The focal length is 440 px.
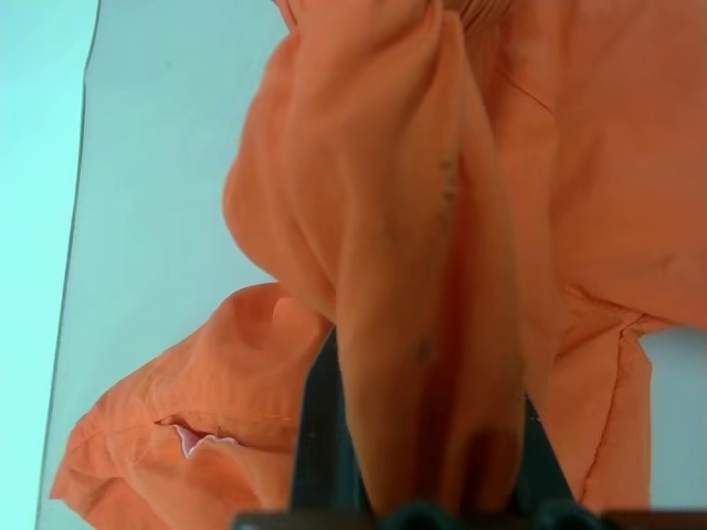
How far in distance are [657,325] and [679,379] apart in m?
0.03

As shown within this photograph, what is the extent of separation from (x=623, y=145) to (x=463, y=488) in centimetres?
13.4

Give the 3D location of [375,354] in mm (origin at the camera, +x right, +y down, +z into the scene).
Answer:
(4, 15, 73)

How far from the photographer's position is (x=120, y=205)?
0.29m

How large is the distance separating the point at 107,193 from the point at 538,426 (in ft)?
1.02

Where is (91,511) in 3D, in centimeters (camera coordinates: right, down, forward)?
(-10.0, 9.4, 16.6)

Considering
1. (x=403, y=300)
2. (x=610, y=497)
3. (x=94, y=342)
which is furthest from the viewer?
(x=94, y=342)

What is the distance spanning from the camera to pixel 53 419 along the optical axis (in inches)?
9.97

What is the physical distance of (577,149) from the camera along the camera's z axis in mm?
149

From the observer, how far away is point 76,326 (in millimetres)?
269

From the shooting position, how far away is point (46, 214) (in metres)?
0.32

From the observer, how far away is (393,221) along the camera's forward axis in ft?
0.25

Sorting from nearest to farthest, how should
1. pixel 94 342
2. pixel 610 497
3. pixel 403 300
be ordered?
pixel 403 300 < pixel 610 497 < pixel 94 342

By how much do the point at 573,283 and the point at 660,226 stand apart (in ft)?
0.11

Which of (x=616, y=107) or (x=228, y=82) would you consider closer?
(x=616, y=107)

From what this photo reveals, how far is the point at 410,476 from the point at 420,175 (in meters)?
0.05

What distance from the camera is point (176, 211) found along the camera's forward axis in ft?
0.88

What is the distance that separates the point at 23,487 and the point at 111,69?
0.989 ft

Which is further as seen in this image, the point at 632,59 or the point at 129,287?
the point at 129,287

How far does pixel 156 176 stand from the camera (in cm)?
28.6

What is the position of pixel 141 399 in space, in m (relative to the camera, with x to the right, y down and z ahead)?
(-0.070, 0.044, 0.145)

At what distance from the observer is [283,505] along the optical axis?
94mm
